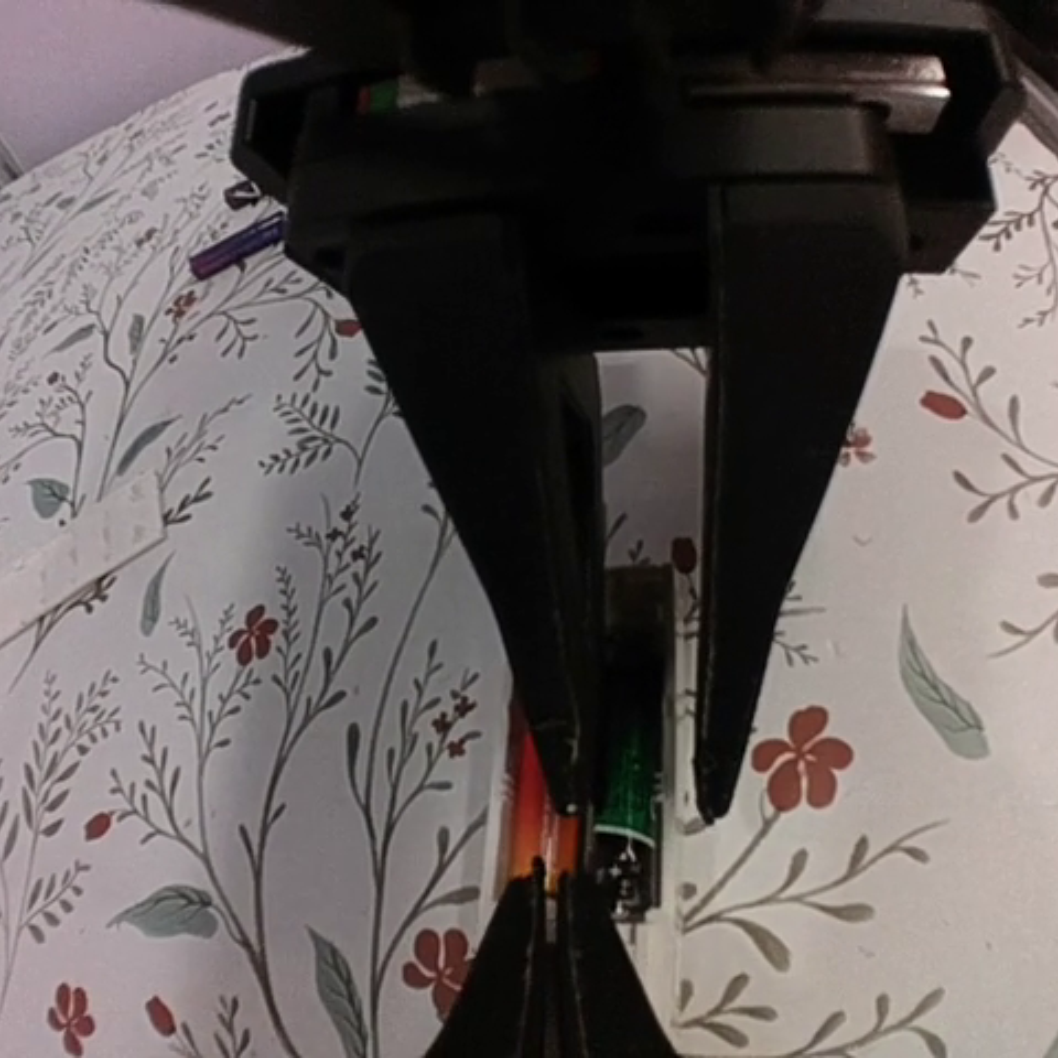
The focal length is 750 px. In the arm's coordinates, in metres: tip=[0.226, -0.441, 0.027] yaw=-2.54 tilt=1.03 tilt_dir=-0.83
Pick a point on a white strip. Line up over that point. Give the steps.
White strip: at (122, 527)
Spot straight below the gripper: (591, 909)
Error right in the image ≈ -0.137 m
Error up in the image ≈ 0.098 m
Image right, in the arm's axes = (cos(yaw), sin(yaw)) = (cos(-2.54), sin(-2.54)) = (-0.824, -0.566)
Image up, in the arm's axes = (-sin(yaw), cos(yaw)) = (0.566, -0.824)
Move = error right × image right + error up × image up = -0.137 × (-0.824, -0.566) + 0.098 × (0.566, -0.824) = (0.168, -0.003) m
New position = tip + move = (0.226, -0.441) + (0.168, -0.003) = (0.394, -0.444) m
Length of the move = √(0.168² + (-0.003)²) = 0.168 m
Lined up already (within 0.02 m)? 0.168 ≥ 0.02, so no
